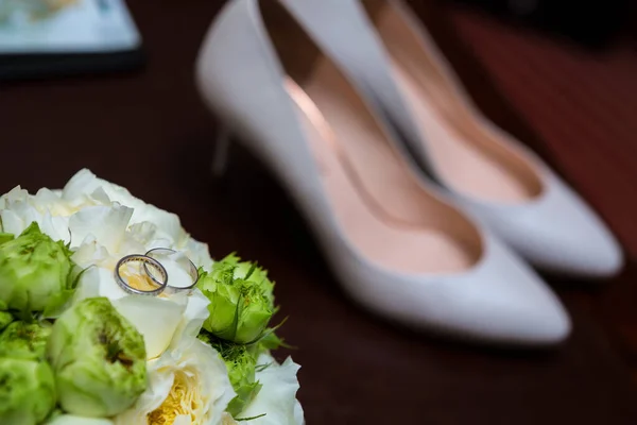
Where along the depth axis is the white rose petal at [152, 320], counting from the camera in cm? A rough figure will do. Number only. 41
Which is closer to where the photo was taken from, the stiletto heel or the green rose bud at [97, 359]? green rose bud
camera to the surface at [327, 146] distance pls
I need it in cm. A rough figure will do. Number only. 92
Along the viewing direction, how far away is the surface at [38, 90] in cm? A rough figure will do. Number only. 80
